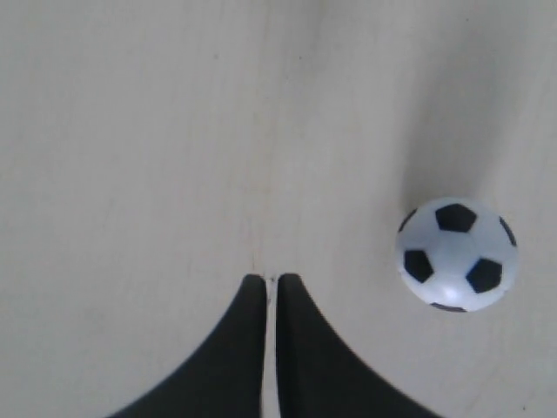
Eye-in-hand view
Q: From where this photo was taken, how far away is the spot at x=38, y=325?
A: 14.6 centimetres.
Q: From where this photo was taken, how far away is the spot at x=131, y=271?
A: 14.6 centimetres.
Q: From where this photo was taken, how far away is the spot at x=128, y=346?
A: 14.9 centimetres.
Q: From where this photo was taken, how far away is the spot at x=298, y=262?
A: 15.0 centimetres.
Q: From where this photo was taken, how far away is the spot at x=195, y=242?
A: 14.6 centimetres.
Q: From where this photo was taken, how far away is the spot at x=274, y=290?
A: 10.5 centimetres.
